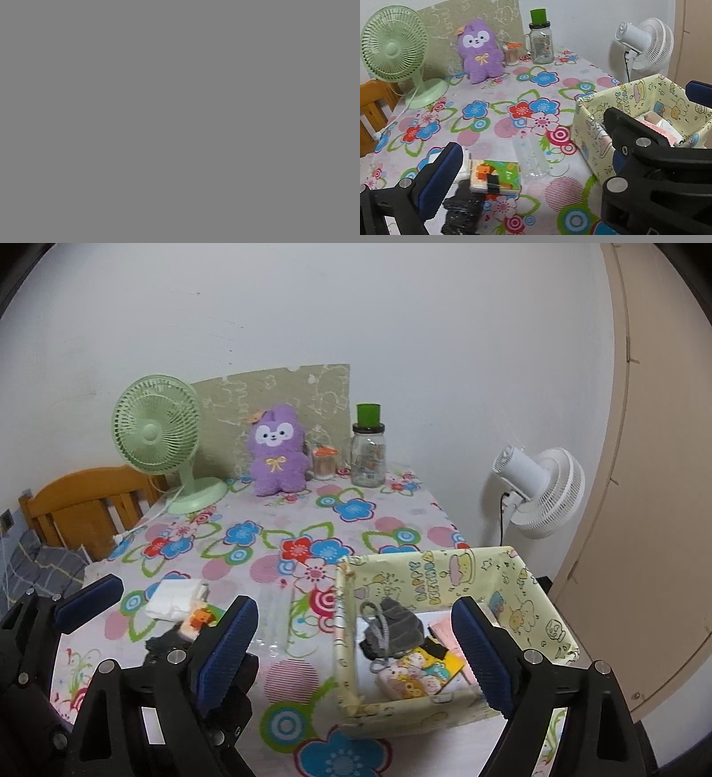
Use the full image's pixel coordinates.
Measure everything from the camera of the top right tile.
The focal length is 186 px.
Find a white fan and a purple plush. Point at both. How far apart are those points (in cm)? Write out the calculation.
White fan: pixel (645, 50), depth ≈ 72.3 cm
Purple plush: pixel (479, 54), depth ≈ 56.6 cm
Difference across the image ≈ 68.5 cm
Depth difference = 72.3 − 56.6 = 15.7 cm
Straight-line distance = √(difference across the image² + depth difference²) = √(68.5² + 15.7²) = 70.3 cm
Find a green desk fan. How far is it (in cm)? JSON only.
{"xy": [393, 44], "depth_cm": 35.6}
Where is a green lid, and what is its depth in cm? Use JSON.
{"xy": [538, 16], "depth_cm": 56.9}
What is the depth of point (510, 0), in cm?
63.5
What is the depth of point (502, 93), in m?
0.514
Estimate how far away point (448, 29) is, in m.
0.603
